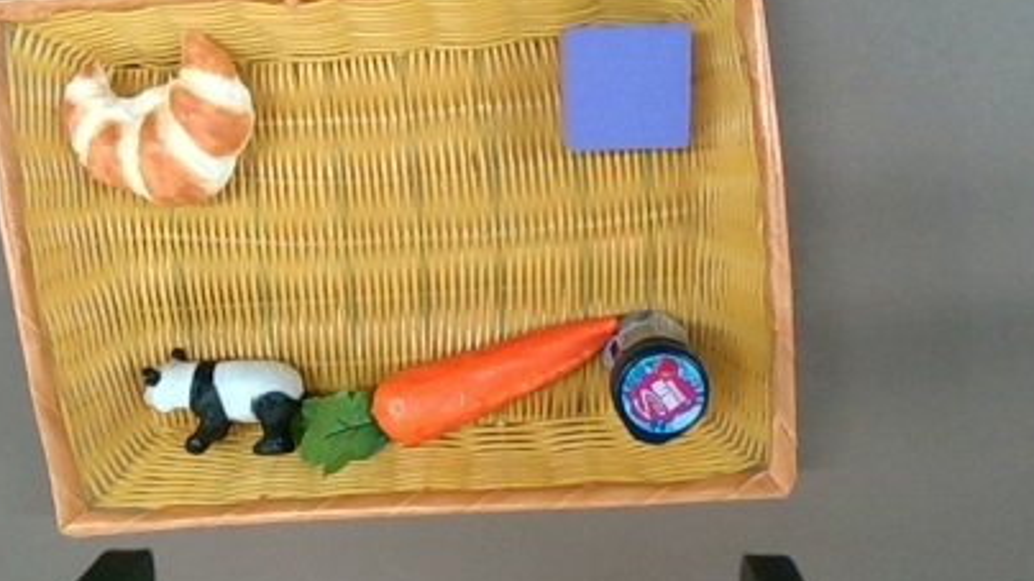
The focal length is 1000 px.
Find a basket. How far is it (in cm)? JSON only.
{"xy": [408, 216], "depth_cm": 55.9}
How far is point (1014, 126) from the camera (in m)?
0.55
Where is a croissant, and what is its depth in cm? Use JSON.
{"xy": [170, 144], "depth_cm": 50.9}
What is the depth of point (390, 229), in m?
0.56
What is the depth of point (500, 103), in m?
0.55
